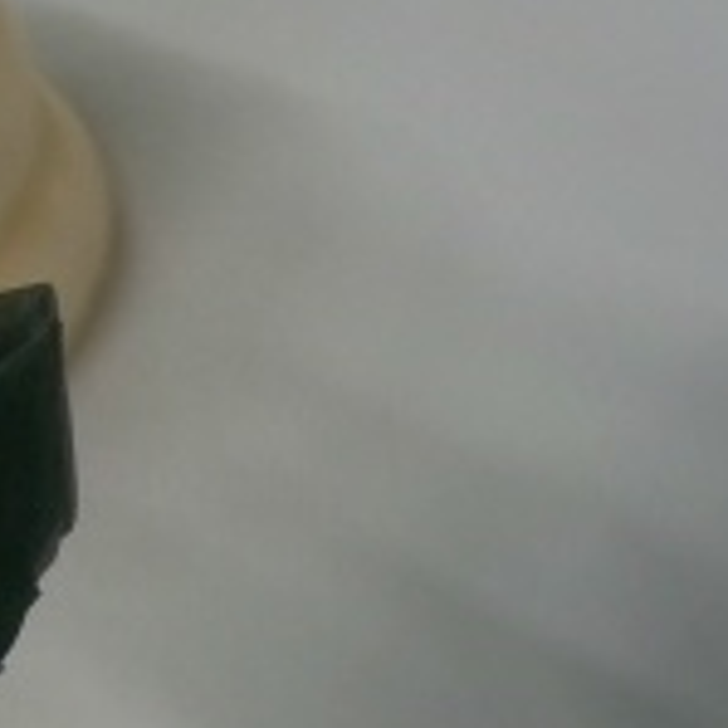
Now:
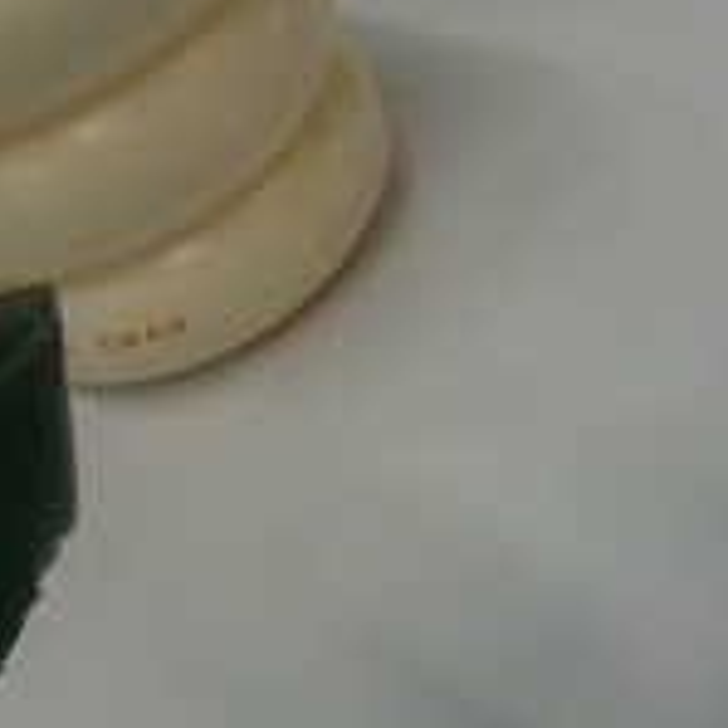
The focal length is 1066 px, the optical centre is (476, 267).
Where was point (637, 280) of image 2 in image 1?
[377, 372]
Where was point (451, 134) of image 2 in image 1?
[179, 173]
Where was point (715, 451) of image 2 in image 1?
[454, 576]
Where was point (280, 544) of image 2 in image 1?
[10, 687]
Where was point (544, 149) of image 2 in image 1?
[280, 201]
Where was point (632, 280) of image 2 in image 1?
[373, 372]
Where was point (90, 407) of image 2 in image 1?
out of view
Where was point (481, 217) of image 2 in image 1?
[214, 284]
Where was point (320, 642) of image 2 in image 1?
out of view
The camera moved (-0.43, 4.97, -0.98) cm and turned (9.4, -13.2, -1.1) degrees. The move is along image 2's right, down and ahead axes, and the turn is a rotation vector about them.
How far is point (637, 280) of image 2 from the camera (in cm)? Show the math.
Same point in image 1: (377, 372)
Lens distortion: small
Corrected for the turn = (377, 372) rotated by (-9.4, 13.2, 1.1) degrees = (621, 555)
Disparity in y = 555 - 280 = 275 px
Pixels from centre = 555 - 267 = 288 px
Depth = (focal length * move down - pixels from centre * move ahead) / disparity = (1066 * 4.97 - 288 * (-0.98)) / 275 = (5298.02 - (-282.24)) / 275 = 5580.26 / 275 = 20.3 cm
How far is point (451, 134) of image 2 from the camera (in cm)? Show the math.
Same point in image 1: (179, 173)
Lens distortion: small
Corrected for the turn = (179, 173) rotated by (-9.4, 13.2, 1.1) degrees = (433, 346)
Disparity in y = 346 - 134 = 212 px
Pixels from centre = 346 - 267 = 79 px
Depth = (focal length * move down - pixels from centre * move ahead) / disparity = (1066 * 4.97 - 79 * (-0.98)) / 212 = (5298.02 - (-77.42)) / 212 = 5375.44 / 212 = 25.4 cm
